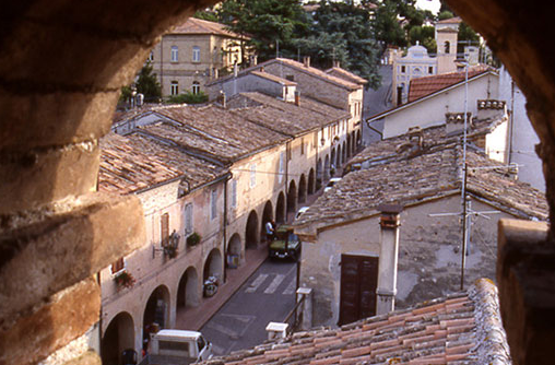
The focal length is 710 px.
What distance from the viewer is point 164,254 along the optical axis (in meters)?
19.6

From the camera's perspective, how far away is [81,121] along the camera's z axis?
2.48 metres

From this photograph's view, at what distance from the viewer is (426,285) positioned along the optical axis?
12060 millimetres

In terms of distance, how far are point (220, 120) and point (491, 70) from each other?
10.3 metres

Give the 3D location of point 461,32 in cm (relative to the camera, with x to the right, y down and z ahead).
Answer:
(1482, -1209, 5755)

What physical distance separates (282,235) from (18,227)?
2579 centimetres

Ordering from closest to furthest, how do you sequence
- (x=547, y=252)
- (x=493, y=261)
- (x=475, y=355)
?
(x=547, y=252)
(x=475, y=355)
(x=493, y=261)

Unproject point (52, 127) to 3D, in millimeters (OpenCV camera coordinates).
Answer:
(-743, -182, 2333)

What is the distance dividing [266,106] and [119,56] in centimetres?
3268

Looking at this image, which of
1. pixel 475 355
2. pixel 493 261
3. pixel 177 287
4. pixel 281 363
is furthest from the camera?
pixel 177 287

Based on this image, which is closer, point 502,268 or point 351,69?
point 502,268

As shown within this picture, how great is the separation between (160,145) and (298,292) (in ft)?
37.1

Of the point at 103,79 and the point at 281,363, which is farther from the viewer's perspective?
the point at 281,363

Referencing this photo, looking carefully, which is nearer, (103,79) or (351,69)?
(103,79)

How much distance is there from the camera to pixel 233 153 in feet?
79.4

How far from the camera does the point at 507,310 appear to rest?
1848 millimetres

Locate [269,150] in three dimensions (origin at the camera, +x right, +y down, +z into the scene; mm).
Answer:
(-332, -1296, 28539)

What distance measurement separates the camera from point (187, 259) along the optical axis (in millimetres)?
21390

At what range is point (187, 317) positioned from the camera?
834 inches

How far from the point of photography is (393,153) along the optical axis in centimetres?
1982

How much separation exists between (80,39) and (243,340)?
17.4 metres

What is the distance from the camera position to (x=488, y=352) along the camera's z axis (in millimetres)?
6126

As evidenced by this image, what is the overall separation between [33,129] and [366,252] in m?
10.5
